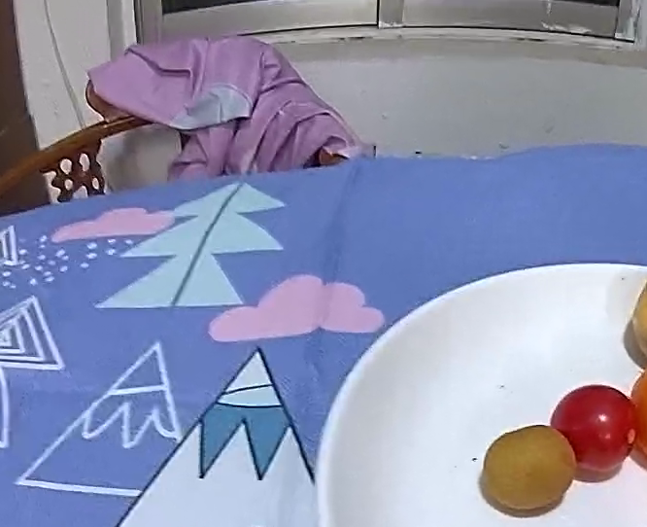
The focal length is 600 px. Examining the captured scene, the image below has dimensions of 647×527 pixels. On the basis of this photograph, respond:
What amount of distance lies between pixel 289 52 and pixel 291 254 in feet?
3.141

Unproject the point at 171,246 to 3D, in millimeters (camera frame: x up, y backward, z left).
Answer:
(13, -372, 97)

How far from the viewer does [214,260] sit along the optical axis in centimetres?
35.1

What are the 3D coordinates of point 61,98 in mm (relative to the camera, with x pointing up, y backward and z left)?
(382, -1221, 601)

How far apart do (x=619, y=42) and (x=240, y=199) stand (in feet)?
3.694

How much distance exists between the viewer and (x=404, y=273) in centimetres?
31.8

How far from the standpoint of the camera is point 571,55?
1.148 meters

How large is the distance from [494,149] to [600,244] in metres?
0.970

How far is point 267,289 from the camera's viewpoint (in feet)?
1.044

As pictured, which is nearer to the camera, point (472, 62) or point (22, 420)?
point (22, 420)

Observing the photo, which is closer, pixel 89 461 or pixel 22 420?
pixel 89 461

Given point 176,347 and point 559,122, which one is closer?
point 176,347

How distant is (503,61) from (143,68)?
70.5cm

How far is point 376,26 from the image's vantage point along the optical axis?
4.108 feet

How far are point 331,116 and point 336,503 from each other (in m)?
0.758

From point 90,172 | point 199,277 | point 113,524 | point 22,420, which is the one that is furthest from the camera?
point 90,172

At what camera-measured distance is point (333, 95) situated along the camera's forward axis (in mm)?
1230

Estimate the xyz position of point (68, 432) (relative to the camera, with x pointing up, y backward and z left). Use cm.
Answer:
(-6.9, -25.0, 12.1)

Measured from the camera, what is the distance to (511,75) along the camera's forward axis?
1.173 m

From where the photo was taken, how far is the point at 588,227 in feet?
1.148

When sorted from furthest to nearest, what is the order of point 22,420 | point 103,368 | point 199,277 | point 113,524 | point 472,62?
point 472,62 > point 199,277 > point 103,368 > point 22,420 > point 113,524

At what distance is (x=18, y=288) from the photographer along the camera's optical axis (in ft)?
1.198

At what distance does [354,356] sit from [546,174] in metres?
0.240
